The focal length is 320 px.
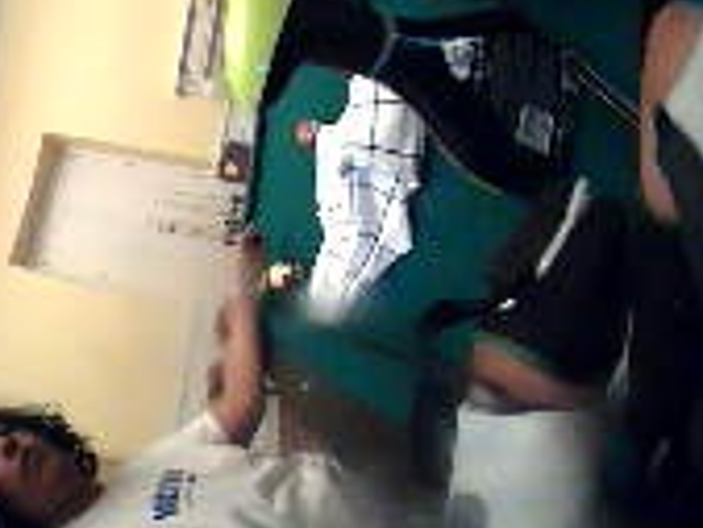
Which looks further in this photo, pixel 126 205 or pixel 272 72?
pixel 126 205

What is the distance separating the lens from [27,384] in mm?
1707

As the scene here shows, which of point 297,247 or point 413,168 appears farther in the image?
point 297,247

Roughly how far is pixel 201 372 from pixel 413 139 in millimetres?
2767

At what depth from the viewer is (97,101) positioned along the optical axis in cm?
216.8

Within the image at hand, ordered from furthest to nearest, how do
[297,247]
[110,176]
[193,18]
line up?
[110,176] > [193,18] > [297,247]

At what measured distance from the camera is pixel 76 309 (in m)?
2.179

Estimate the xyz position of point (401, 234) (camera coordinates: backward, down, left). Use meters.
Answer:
(-0.383, -0.032, -0.057)

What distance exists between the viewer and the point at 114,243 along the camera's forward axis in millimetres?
2571

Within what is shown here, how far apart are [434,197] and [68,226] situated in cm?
350.6

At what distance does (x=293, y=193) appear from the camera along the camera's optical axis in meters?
0.821

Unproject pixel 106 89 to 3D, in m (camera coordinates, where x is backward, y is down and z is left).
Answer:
(-2.123, -1.619, 2.265)

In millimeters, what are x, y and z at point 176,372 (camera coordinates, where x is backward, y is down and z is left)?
(-2443, 987, 1365)

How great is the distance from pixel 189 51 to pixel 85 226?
2.056 metres

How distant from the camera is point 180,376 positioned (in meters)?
2.446

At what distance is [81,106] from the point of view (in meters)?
2.134

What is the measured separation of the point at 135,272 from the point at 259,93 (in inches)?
125.41

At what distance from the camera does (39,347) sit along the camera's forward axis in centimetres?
188.2

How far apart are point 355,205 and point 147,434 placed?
2699mm

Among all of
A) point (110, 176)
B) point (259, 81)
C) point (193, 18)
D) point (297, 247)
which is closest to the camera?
point (259, 81)

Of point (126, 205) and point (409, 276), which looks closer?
point (409, 276)

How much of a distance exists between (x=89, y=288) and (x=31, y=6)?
3022mm

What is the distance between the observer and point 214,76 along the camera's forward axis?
219.0 cm
